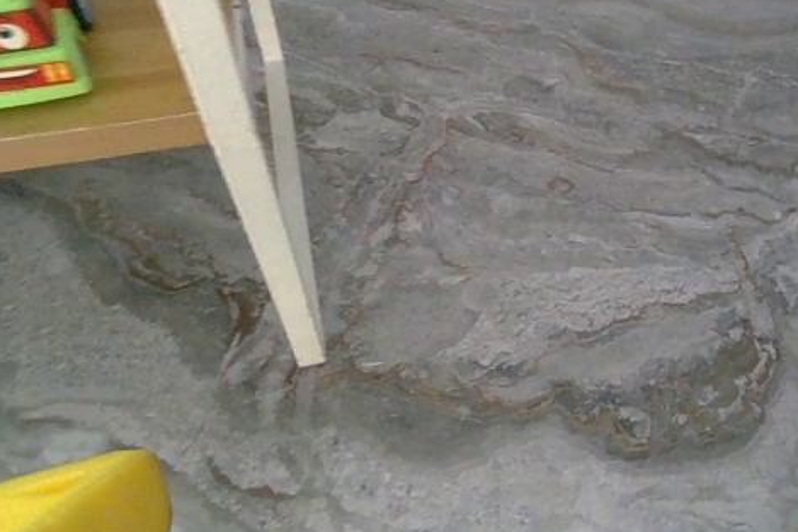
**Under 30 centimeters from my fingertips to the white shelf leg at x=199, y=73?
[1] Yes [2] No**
1

